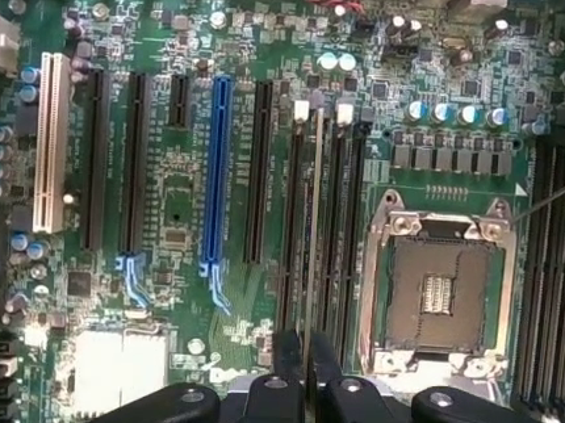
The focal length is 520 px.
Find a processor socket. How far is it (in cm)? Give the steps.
Location: (436, 283)
Edge pixels: (362, 280), (510, 292)
Size in pixels = √((510 - 362)² + (292 - 280)²) = 148 px
Actual size ≈ 7.6 cm
Distance from the camera = focal length × actual size / size in pixels = 520 × 7.6 / 148 = 26.7 cm
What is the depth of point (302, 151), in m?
0.255
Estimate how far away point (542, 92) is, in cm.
25.7
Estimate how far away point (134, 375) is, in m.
0.259
